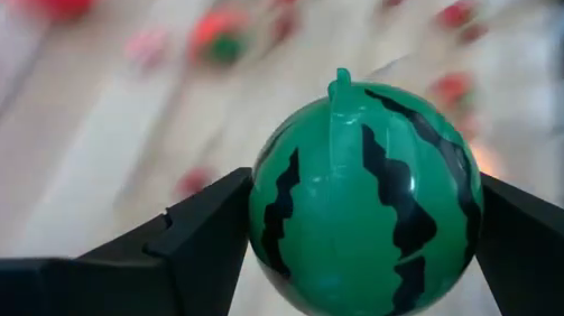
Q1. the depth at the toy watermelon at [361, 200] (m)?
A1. 0.076 m

